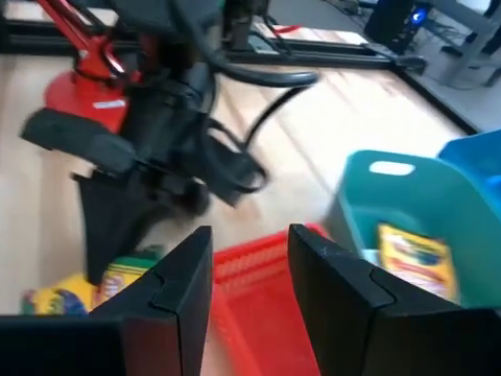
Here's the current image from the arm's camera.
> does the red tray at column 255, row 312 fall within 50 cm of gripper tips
Yes
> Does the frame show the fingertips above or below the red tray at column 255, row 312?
Above
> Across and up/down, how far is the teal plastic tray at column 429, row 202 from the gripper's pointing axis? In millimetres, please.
218 mm right / 94 mm down
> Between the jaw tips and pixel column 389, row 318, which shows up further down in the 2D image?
Pixel column 389, row 318
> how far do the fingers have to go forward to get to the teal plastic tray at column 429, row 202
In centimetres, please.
25.5 cm
